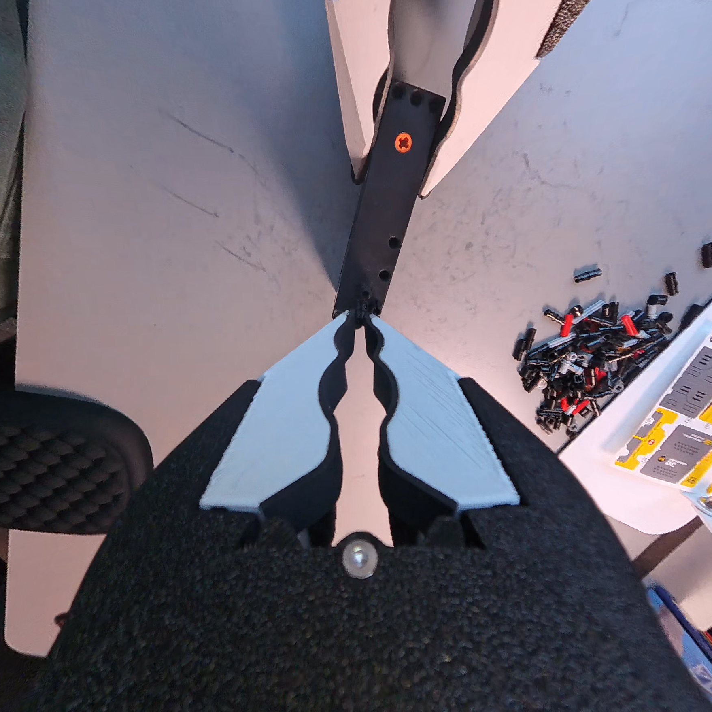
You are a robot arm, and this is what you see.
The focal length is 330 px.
depth of point (208, 368): 242 millimeters
depth of point (672, 188): 194 millimeters
depth of point (324, 427): 81 millimeters
depth of point (426, 55): 168 millimeters
depth of point (536, 425): 267 millimeters
depth of point (447, 180): 192 millimeters
point (17, 73) distance to camera: 165 millimeters
